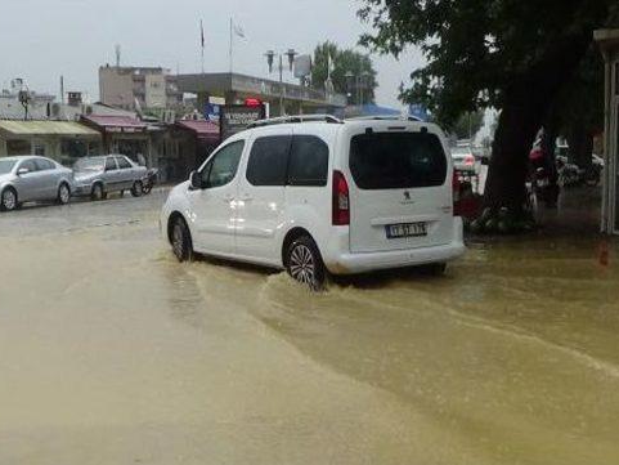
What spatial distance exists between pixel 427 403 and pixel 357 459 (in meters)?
1.04

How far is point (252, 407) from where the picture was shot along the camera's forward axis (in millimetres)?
5565

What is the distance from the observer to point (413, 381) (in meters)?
6.08

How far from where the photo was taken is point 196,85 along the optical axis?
45.7 metres

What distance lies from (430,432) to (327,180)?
14.0ft

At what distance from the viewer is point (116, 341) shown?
7.40 m

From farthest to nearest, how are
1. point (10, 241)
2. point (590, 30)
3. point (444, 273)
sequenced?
1. point (10, 241)
2. point (590, 30)
3. point (444, 273)

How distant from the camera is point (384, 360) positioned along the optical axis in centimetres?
666

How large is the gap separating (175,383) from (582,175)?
27390 millimetres

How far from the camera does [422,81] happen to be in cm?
1583

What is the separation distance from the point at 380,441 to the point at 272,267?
5.30 metres

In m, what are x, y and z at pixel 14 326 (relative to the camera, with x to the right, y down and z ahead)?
(-2.65, 0.85, 8.11)

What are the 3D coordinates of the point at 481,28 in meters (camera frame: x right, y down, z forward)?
(2.58, -3.04, 13.72)

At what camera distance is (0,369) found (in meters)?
6.59

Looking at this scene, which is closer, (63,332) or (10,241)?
(63,332)

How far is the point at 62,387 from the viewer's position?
19.9 ft

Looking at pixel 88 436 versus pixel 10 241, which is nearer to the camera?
pixel 88 436

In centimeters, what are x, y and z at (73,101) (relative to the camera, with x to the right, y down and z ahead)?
(-1052, -587, 4033)

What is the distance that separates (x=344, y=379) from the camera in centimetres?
615

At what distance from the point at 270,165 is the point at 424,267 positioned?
2.06 meters

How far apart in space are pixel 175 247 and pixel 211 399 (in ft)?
21.1

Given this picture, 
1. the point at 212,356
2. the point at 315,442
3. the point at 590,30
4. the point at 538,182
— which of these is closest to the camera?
the point at 315,442

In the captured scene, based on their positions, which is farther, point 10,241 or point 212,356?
point 10,241
